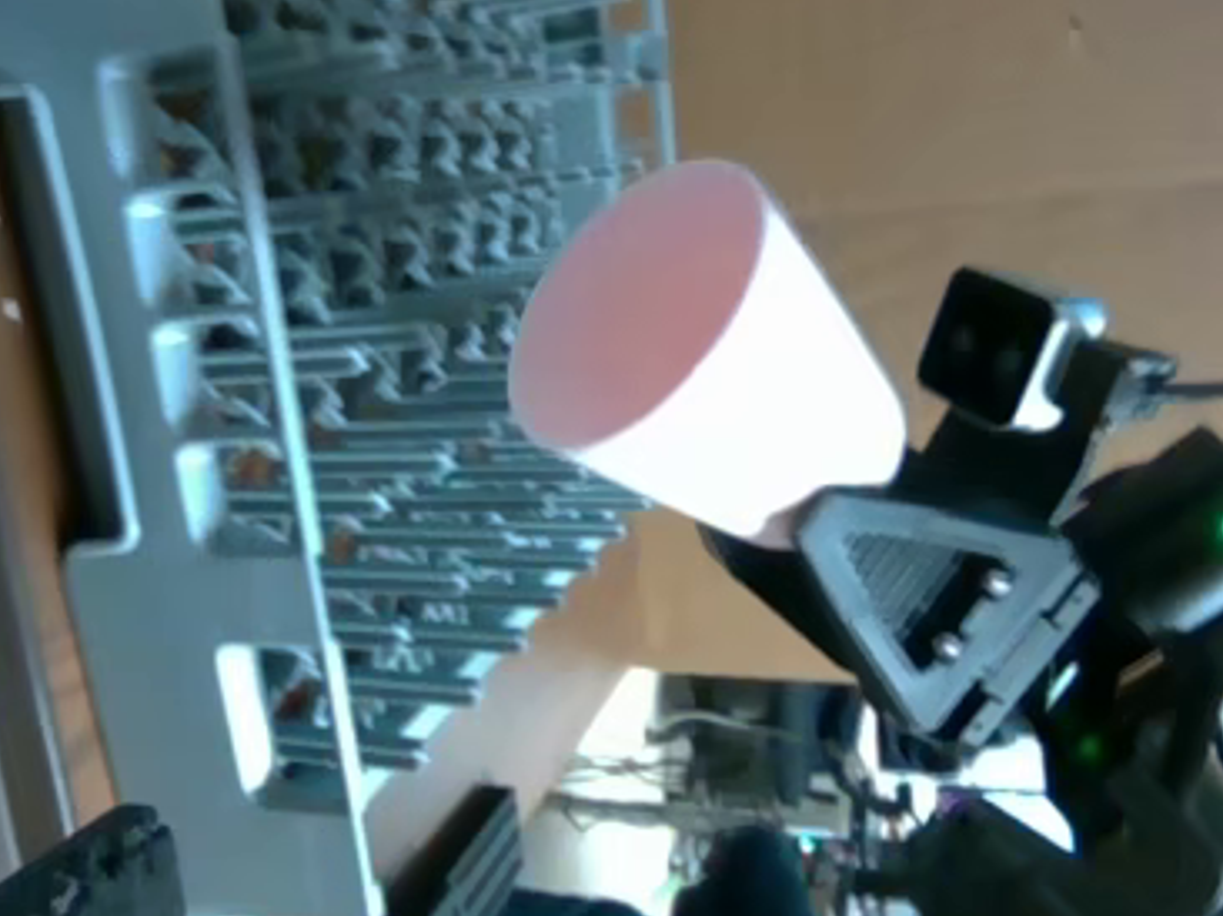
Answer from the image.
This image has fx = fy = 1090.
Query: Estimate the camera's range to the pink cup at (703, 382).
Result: 22.2 cm
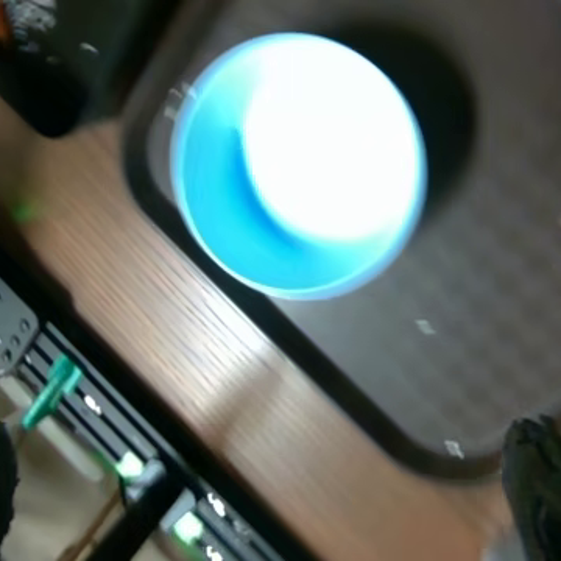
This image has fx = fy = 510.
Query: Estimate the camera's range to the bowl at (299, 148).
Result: 27.6 cm
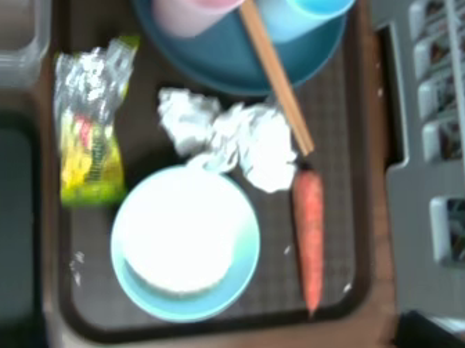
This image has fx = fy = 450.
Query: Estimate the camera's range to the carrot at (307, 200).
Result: 41.5 cm
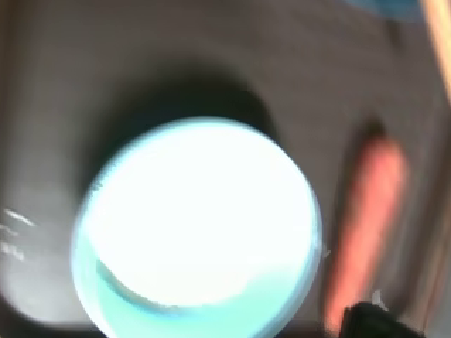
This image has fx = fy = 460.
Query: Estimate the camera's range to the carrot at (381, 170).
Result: 27.1 cm
